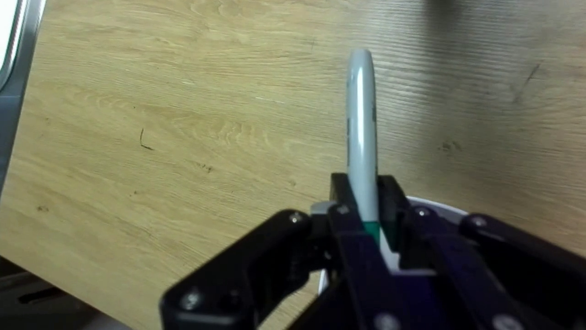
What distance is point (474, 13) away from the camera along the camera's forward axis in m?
0.35

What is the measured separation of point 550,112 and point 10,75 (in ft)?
2.69

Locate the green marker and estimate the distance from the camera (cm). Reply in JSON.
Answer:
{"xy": [361, 133], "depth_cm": 16.2}

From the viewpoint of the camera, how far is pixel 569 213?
32.0 cm

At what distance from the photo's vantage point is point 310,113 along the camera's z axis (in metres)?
0.41

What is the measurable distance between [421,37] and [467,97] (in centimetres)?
8.3

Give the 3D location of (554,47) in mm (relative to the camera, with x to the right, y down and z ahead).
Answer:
(252, -115, 329)

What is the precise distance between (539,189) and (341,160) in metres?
0.20

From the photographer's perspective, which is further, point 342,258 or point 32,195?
point 32,195

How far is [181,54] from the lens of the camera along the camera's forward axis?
1.569 feet

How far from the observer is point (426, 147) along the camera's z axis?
1.201ft

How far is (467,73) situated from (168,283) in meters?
0.46

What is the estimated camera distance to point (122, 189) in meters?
0.50

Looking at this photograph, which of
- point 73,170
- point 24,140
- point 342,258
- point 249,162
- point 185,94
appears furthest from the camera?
point 24,140

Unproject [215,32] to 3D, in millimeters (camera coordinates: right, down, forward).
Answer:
(-111, -183, 463)

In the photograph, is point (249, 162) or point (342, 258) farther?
point (249, 162)

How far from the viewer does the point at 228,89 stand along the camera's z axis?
0.45 metres

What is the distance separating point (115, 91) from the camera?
513 millimetres
